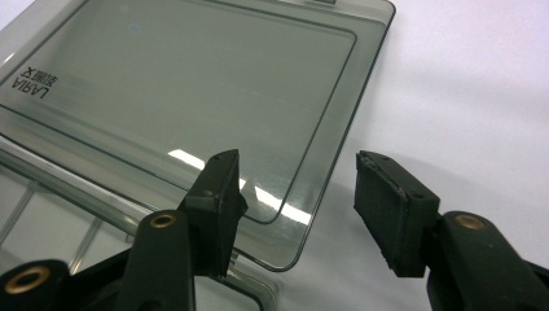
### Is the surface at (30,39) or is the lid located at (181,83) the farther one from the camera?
The surface at (30,39) sits farther back.

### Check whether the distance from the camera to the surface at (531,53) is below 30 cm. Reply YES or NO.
YES

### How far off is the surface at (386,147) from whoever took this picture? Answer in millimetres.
Close to 127 mm.

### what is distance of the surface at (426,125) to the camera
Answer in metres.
Its depth is about 0.127 m.

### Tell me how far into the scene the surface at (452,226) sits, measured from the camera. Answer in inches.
2.6 in.

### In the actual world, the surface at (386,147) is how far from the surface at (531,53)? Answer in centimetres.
Approximately 7.9 cm.

